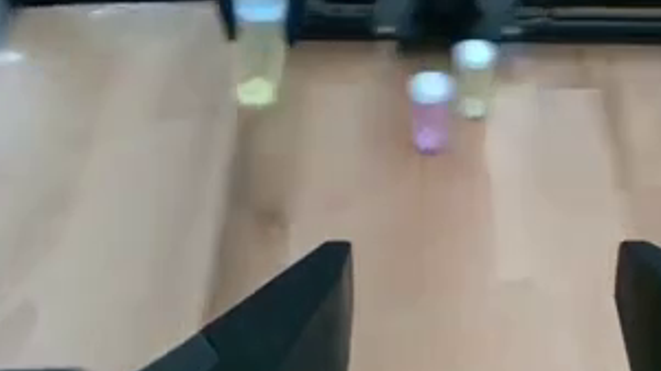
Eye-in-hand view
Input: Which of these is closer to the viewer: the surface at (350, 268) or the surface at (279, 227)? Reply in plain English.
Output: Out of the surface at (350, 268) and the surface at (279, 227), closest to the camera is the surface at (350, 268).
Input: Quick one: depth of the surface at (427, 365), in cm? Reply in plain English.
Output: From the lens, the surface at (427, 365) is about 42.9 cm away.
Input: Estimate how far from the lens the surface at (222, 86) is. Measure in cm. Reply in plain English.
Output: In camera coordinates, the surface at (222, 86) has a depth of 54.1 cm.
